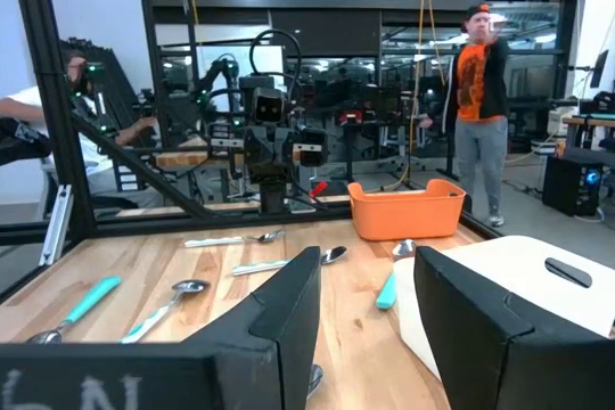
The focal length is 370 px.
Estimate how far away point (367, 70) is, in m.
4.447
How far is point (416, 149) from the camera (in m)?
5.103
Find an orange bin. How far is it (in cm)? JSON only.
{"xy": [396, 215], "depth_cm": 63.5}
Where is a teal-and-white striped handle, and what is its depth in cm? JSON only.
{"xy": [243, 269], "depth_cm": 56.1}
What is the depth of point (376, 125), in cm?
444.8
